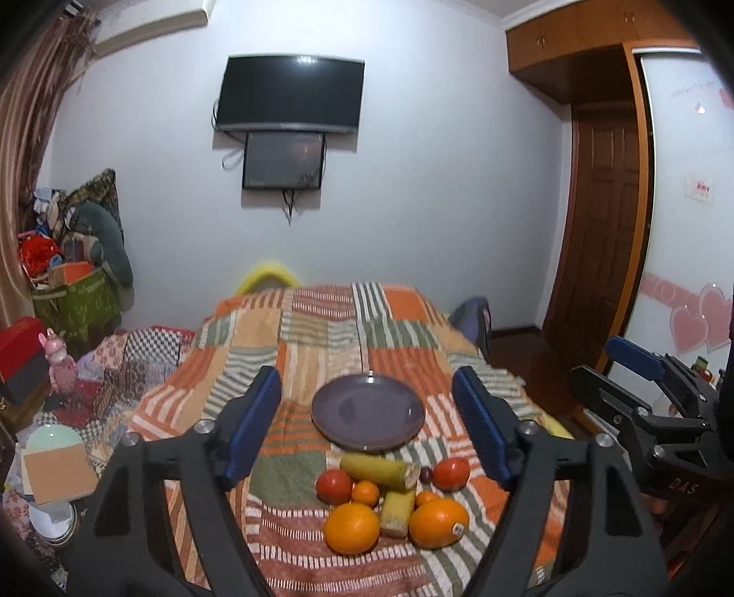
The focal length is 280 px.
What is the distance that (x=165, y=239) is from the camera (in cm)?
121.2

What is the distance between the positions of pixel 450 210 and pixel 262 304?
1.297 metres

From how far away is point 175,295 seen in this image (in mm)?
1321

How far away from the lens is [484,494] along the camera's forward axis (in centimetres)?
28.6

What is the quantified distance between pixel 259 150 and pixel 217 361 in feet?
3.443

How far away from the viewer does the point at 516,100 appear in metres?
1.436

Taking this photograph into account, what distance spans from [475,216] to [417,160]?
0.524 metres

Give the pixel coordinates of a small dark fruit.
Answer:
(425, 474)

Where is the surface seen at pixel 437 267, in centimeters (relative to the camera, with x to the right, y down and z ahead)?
(42.9, -17.8, 170.5)

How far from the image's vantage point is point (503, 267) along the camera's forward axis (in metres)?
1.851

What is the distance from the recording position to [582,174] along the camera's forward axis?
5.081 ft

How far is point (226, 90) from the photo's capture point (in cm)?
98.0

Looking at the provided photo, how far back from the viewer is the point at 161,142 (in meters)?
1.021

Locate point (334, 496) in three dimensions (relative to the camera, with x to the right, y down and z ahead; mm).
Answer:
(-41, 241, 277)

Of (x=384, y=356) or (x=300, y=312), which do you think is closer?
(x=384, y=356)

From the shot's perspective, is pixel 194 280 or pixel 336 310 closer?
pixel 336 310

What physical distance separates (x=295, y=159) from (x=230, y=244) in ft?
1.808

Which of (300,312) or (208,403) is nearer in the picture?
(208,403)
